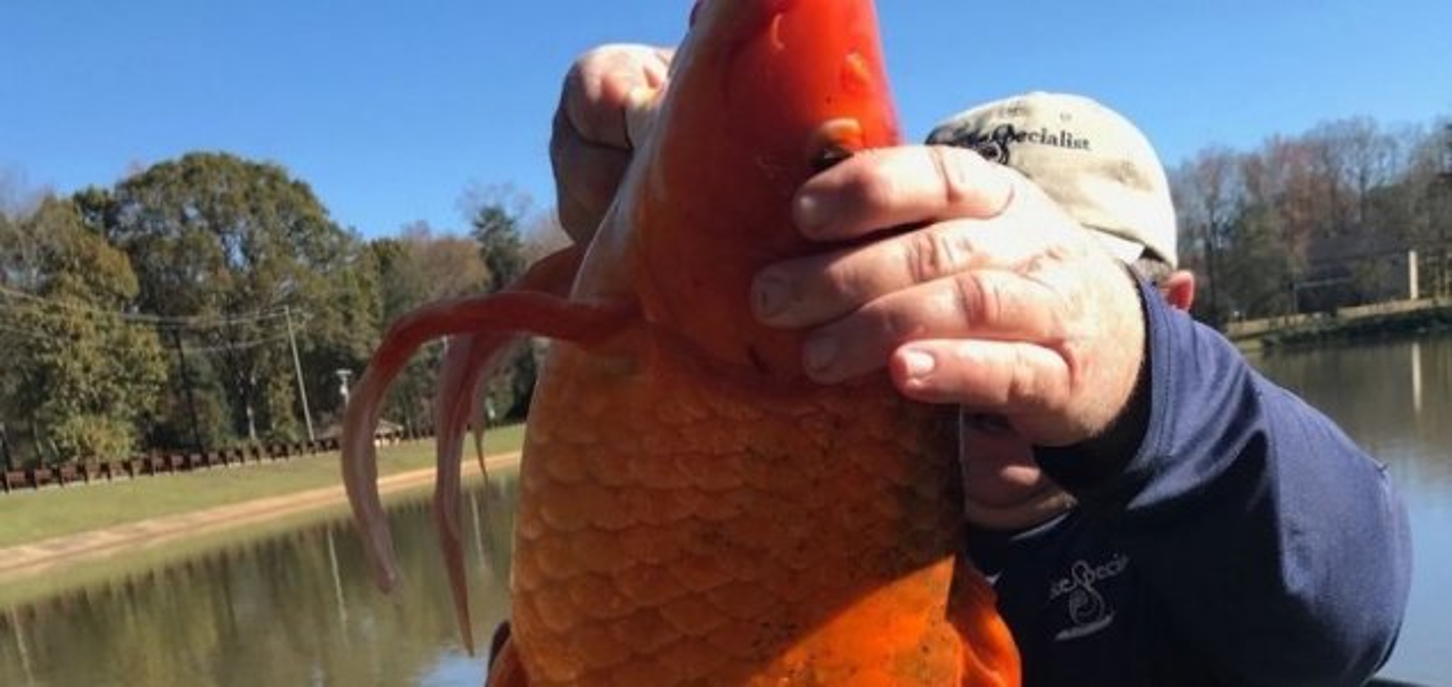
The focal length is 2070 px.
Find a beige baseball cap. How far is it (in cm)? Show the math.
Location: (1077, 166)
Opposite edges: (979, 106), (1173, 223)
Size in the image = sqrt((1173 - 979)^2 + (223 - 106)^2) = 227 px
Actual size ≈ 16.5 cm
Depth = focal length * actual size / size in the image = 2070 * 16.5 / 227 = 150.5 cm
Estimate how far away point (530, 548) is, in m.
1.007
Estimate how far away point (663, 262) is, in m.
0.945
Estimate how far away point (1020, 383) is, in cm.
95.7
